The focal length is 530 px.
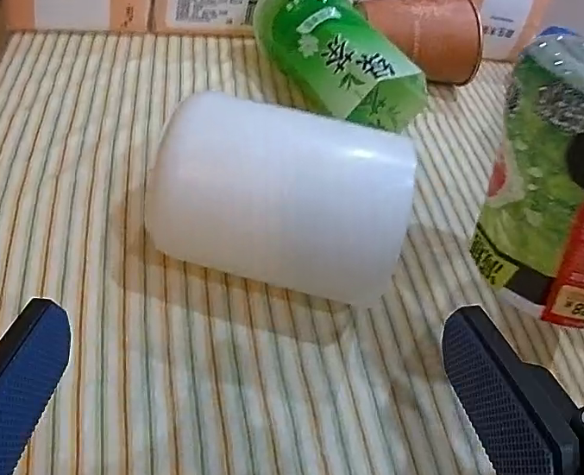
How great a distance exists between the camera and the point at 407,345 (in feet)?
0.76

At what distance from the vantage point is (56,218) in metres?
0.23

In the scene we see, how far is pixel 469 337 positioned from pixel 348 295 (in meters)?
0.10

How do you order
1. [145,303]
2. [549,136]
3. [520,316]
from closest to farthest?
[549,136] → [145,303] → [520,316]

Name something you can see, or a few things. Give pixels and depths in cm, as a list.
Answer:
- striped cloth [169,398]: 19.4 cm
- green bottle [342,61]: 28.4 cm

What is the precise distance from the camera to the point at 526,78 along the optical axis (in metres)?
0.17

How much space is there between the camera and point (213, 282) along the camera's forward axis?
0.765 feet

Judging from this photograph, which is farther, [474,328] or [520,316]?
[520,316]

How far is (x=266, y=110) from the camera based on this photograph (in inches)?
7.90

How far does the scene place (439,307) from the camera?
0.822 feet

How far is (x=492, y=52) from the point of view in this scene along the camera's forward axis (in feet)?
1.41

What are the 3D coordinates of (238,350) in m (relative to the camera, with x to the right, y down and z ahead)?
(-0.021, 0.047, 0.215)

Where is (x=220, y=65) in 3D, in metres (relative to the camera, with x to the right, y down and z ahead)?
(-0.048, -0.116, 0.345)

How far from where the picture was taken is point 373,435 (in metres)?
0.20

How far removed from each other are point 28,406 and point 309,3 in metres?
0.28

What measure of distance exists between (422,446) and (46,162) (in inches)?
8.88

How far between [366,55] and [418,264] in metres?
0.12

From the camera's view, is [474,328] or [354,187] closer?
[474,328]
